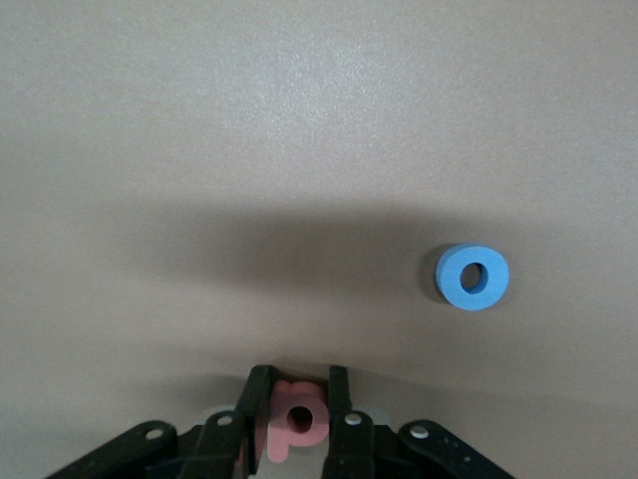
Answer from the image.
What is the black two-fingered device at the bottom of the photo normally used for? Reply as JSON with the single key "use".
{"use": "gripping and picking up objects"}

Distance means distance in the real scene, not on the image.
Q: distance between the point at column 353, row 92 and the point at column 152, row 204?
8.5 centimetres

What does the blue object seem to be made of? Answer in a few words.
Plastic or foam

Range to the pink letter at column 296, row 424?
15.4 centimetres

Quick check: how far is the point at column 76, row 150 from the pink letter at column 296, row 424?
13.4 centimetres

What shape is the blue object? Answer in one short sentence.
It is a round ring with a hole in the middle.

